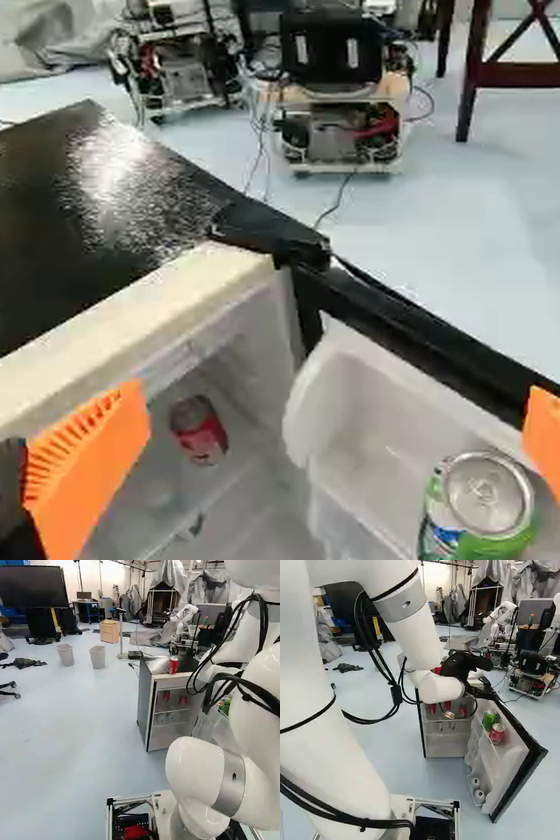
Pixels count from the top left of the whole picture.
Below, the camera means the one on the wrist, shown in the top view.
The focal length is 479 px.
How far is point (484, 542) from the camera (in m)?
0.263
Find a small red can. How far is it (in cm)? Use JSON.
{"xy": [196, 430], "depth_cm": 60.8}
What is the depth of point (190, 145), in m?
2.132
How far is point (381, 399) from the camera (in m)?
0.362
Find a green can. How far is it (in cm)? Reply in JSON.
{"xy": [477, 526], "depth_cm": 26.6}
